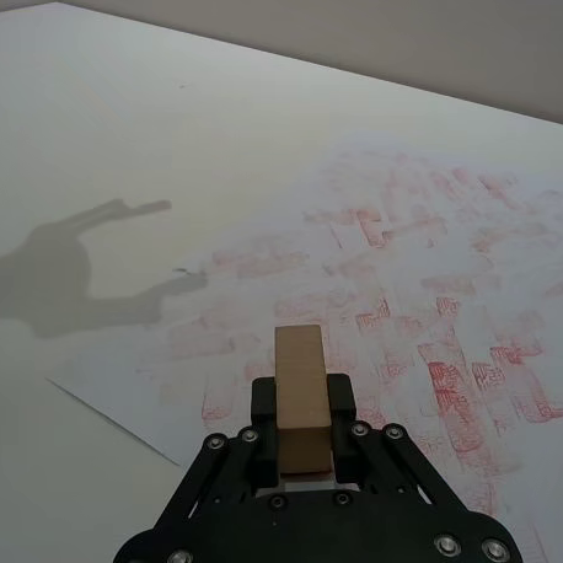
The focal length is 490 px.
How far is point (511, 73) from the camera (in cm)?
41.5
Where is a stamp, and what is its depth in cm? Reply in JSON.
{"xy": [301, 390], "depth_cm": 16.3}
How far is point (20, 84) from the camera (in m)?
0.477
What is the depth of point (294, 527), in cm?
10.2
